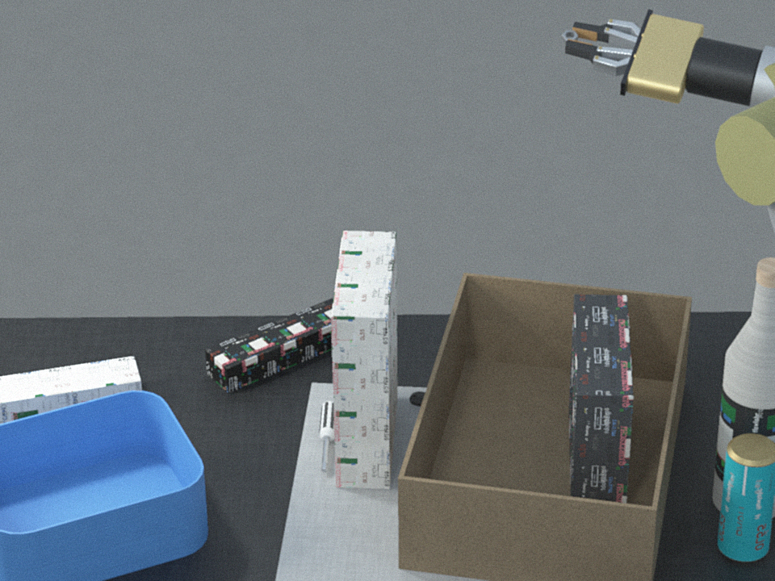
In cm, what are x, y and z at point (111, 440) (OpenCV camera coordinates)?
(-30.3, 16.4, 247.1)

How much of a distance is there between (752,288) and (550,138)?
0.683 metres

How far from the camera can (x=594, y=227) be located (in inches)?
179.97

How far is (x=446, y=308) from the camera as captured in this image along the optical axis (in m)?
4.338

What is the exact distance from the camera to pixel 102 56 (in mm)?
5192

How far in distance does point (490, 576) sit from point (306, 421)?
1.099 feet

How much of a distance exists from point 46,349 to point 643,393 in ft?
2.301

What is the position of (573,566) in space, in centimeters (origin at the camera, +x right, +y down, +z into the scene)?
(18.9, 28.0, 228.6)

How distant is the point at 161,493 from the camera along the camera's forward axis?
2.437 metres

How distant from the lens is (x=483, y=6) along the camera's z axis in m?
5.385

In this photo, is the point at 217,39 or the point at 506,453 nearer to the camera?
the point at 506,453

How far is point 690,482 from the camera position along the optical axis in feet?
8.035

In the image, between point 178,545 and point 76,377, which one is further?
point 76,377

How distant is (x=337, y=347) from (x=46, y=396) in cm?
38.3

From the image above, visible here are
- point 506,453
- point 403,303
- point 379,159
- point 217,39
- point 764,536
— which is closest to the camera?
point 764,536

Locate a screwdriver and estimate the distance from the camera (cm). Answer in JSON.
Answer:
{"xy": [326, 431], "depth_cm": 250.2}

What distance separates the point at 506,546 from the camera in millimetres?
2290

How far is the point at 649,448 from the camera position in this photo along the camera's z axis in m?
2.495
